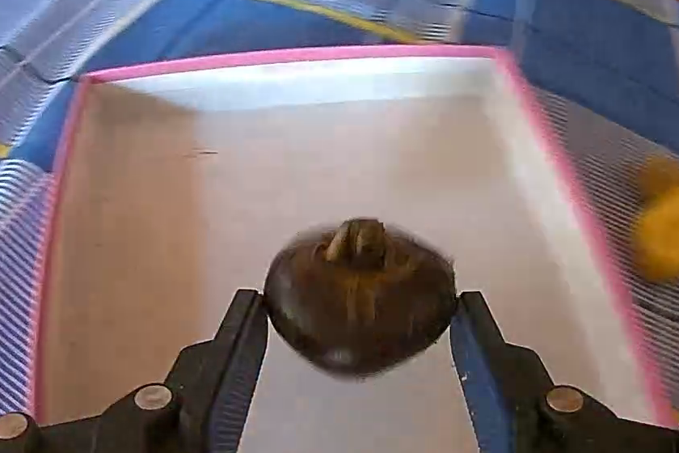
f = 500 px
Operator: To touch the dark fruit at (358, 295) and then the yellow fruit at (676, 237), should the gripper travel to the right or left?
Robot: right
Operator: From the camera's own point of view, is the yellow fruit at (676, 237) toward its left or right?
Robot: right
